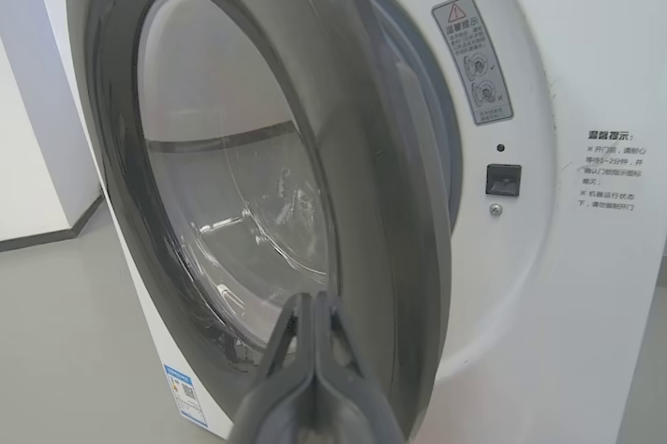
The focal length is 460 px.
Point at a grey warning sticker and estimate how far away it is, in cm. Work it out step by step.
Position in the image: (459, 18)
Edges: (451, 1), (497, 120)
Apparent size = sqrt((497 - 451)^2 + (120 - 1)^2) = 128 px
Actual size ≈ 7.9 cm
Depth = focal length * actual size / apparent size = 460 * 7.9 / 128 = 28.4 cm
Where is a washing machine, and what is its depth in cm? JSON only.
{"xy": [388, 69], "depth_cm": 15.9}
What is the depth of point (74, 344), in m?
1.009
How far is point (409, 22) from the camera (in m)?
0.295
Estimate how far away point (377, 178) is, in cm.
16.9
